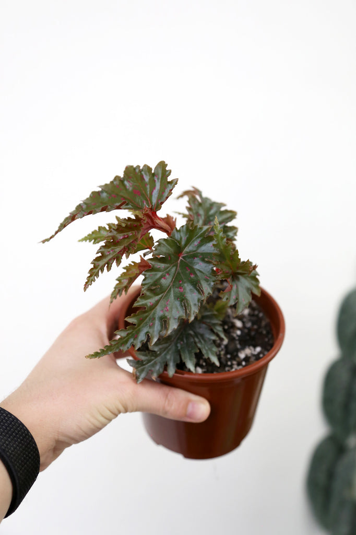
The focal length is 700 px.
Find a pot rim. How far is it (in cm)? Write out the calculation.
Pixel: (223, 375)
Endpoints: (130, 349), (282, 342)
Span in the image = √((282 − 130)² + (349 − 342)²) = 152 px
True span ≈ 10.8 cm
Depth = focal length × true span / span in the image = 700 × 10.8 / 152 = 49.7 cm
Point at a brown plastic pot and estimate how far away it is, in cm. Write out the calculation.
Pixel: (220, 396)
Endpoints: (173, 451), (281, 311)
Span in the image = √((281 − 173)² + (451 − 311)²) = 177 px
True span ≈ 13.6 cm
Depth = focal length × true span / span in the image = 700 × 13.6 / 177 = 53.8 cm
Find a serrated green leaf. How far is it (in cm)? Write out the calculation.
Pixel: (127, 194)
Endpoints: (42, 241), (177, 178)
Span in the image = √((177 − 42)² + (241 − 178)²) = 149 px
True span ≈ 9.4 cm
Depth = focal length × true span / span in the image = 700 × 9.4 / 149 = 44.2 cm
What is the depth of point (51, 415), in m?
0.496
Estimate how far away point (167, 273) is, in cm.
44.2
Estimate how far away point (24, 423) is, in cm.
49.3
